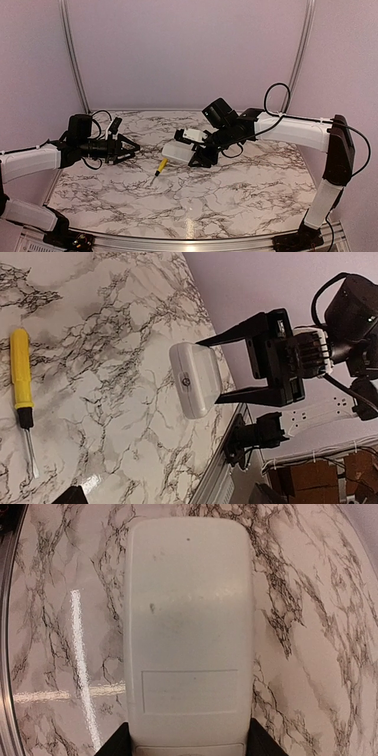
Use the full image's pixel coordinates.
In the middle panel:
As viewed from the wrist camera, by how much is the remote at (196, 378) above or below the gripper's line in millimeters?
Up by 13 millimeters.
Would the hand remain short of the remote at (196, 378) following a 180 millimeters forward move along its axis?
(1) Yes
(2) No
2
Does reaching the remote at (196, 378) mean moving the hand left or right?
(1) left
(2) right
2
